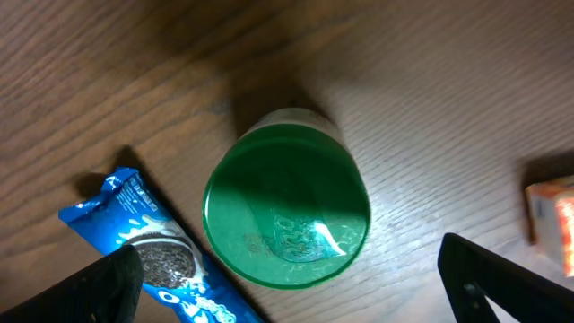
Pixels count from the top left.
To drag the green lid at (x=288, y=213) away from the blue OREO pack at (x=120, y=218), should I pull it leftward in the picture?

No

Seen from the wrist camera, if a straight sideways move brings the gripper against the blue OREO pack at (x=120, y=218), which side of the blue OREO pack at (x=120, y=218), left or right, gets touched?

Right

